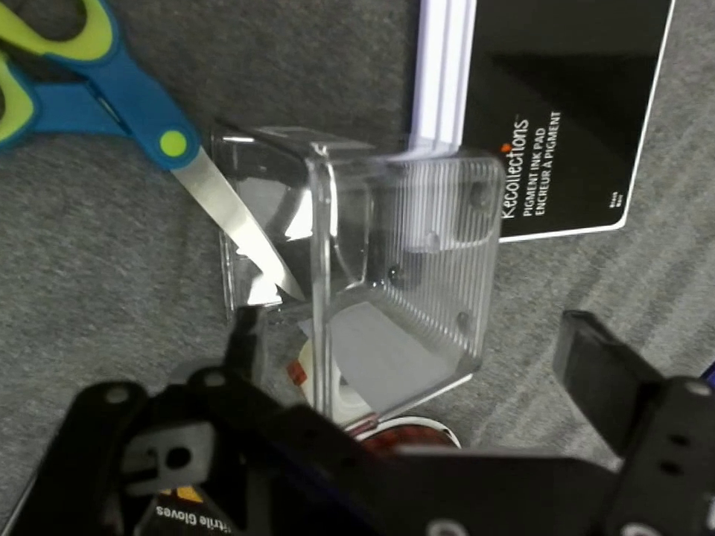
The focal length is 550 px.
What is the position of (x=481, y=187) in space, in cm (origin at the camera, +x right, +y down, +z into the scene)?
(4.4, -2.9, 19.8)

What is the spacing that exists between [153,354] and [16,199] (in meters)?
0.091

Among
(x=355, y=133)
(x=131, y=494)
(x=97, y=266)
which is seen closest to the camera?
(x=131, y=494)

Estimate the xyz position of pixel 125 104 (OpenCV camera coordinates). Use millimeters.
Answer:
(-88, -62, 200)

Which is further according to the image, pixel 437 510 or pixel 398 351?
pixel 398 351

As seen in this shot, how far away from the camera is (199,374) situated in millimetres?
113

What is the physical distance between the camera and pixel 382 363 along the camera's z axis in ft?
0.682

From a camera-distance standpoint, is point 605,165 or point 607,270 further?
point 607,270

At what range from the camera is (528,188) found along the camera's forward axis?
0.918 feet

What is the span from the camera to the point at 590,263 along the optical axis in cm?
33.2

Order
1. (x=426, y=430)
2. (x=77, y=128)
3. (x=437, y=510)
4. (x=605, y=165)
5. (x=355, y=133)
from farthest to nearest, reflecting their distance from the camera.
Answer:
(x=426, y=430) → (x=605, y=165) → (x=355, y=133) → (x=77, y=128) → (x=437, y=510)

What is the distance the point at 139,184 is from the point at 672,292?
12.99 inches

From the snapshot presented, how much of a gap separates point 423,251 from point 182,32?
128mm

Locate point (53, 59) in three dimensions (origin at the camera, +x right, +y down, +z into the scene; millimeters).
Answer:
(-108, -74, 187)

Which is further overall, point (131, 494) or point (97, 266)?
point (97, 266)

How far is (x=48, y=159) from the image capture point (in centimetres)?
21.0

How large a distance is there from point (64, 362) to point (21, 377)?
0.019 meters

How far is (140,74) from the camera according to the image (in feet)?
0.652

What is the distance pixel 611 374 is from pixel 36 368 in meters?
0.228

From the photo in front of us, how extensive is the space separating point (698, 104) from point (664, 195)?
52mm

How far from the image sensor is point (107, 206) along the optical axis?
0.225m

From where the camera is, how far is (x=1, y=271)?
217 mm

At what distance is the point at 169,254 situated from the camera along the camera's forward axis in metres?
0.241
